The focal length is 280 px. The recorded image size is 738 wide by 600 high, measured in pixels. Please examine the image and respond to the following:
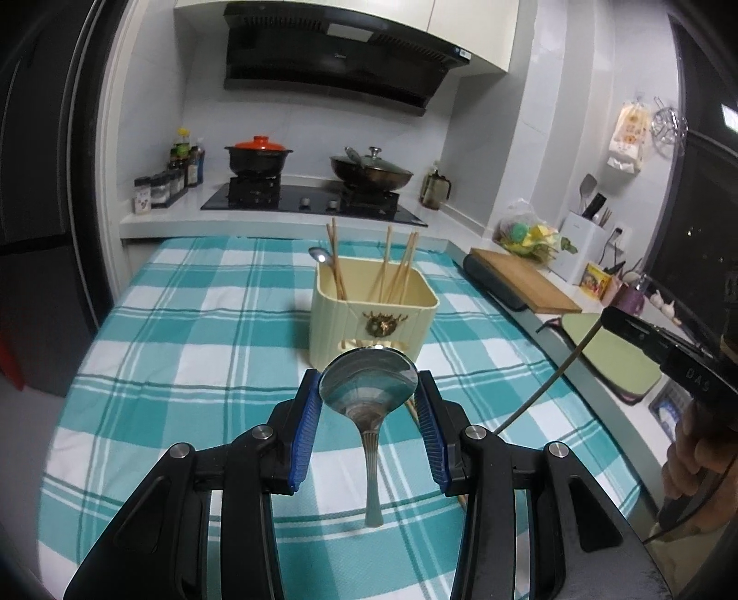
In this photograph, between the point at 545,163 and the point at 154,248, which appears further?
the point at 545,163

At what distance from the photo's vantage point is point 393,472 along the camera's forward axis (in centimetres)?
28.2

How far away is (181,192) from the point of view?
0.818 meters

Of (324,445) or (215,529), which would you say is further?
(324,445)

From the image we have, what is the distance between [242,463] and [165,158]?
1.181m

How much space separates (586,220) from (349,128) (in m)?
1.053

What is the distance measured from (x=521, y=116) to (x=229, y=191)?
110.3 centimetres

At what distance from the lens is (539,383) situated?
0.453 m

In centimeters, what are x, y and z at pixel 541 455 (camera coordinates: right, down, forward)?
(5.4, 4.6, 6.6)

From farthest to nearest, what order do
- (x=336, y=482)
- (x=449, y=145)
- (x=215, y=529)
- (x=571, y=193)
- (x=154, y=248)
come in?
(x=449, y=145)
(x=571, y=193)
(x=154, y=248)
(x=336, y=482)
(x=215, y=529)

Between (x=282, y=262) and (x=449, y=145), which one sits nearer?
(x=282, y=262)

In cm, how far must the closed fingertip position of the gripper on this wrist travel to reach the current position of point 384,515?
20.7

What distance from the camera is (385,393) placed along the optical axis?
4.36 inches

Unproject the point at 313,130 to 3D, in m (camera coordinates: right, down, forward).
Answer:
(-0.236, -0.780, 1.079)

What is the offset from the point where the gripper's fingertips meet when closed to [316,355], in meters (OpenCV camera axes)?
(-0.069, 0.033, 0.251)

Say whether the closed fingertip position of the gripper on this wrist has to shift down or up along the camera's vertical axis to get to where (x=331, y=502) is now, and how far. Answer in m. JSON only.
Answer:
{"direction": "down", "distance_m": 0.165}

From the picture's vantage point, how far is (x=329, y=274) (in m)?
0.421

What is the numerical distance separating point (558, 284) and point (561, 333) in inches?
16.60

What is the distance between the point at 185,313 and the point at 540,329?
694 millimetres

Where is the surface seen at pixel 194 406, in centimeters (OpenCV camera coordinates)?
(-21.2, 12.4, 29.1)

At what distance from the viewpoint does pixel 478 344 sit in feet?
1.708

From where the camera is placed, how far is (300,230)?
747 mm

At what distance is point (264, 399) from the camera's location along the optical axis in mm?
331

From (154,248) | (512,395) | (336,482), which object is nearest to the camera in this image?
(336,482)

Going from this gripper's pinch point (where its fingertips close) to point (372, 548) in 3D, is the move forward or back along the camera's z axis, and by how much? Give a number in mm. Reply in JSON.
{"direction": "forward", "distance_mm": 71}

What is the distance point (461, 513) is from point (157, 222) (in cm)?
88.9

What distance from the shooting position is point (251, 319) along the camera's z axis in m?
0.454
